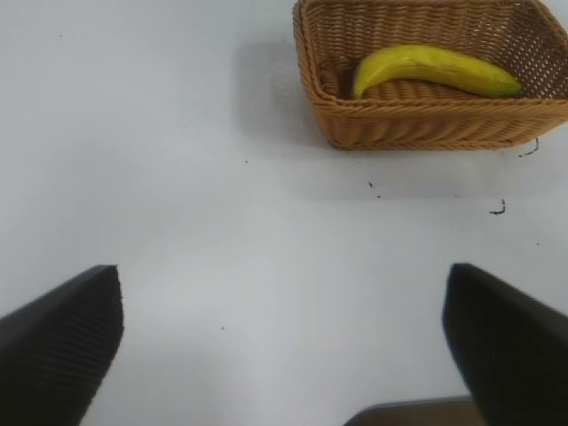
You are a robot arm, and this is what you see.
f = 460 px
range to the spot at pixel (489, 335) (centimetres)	10.1
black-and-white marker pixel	not visible
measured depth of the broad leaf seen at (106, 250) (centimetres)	not in this picture
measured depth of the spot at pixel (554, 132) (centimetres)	42.6
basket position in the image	(426, 124)
